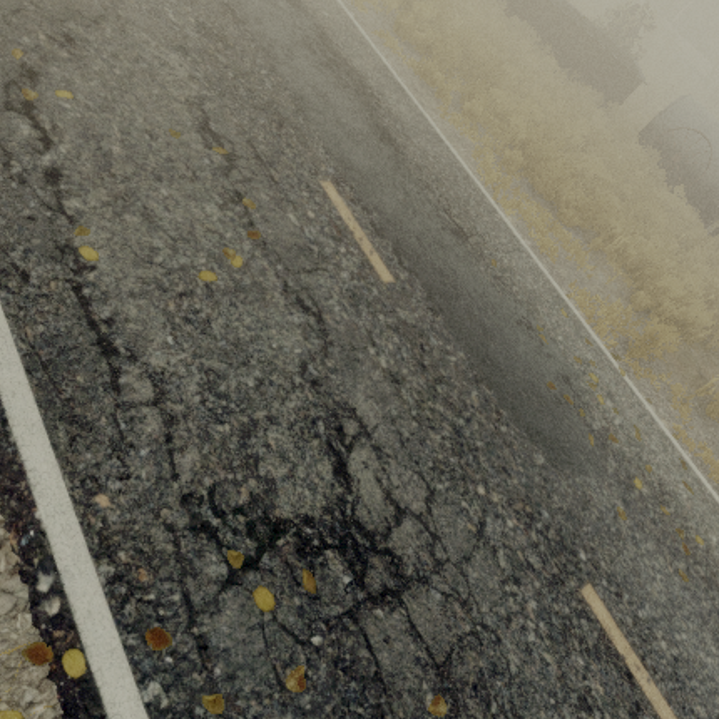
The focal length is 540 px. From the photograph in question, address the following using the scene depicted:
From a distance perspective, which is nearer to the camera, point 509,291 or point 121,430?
point 121,430

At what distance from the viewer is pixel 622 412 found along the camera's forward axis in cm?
702

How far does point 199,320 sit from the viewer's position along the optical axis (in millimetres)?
4287

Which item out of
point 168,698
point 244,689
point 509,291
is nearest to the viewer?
point 168,698

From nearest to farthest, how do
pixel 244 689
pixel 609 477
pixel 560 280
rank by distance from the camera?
pixel 244 689 → pixel 609 477 → pixel 560 280

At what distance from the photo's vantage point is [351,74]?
336 inches

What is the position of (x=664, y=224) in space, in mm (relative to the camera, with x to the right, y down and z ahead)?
(7363, -3242, 13039)

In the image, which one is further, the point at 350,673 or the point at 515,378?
the point at 515,378

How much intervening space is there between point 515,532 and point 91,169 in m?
4.86

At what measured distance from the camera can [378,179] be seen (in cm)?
699

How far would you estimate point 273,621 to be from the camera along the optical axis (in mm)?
3308

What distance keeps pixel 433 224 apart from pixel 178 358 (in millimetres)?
4266

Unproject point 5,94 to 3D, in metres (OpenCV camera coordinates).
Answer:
(-3.06, -2.28, 4.61)

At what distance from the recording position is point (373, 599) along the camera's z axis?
370 centimetres

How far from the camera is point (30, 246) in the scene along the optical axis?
12.9 feet

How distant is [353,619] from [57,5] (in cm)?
660

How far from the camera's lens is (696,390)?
906 centimetres

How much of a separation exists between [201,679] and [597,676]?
3.18 m

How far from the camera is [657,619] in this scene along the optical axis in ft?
16.5

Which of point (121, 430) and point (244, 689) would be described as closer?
point (244, 689)

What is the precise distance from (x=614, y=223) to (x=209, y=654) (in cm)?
1086

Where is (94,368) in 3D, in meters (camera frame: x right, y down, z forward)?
(-1.82, 0.07, 3.65)
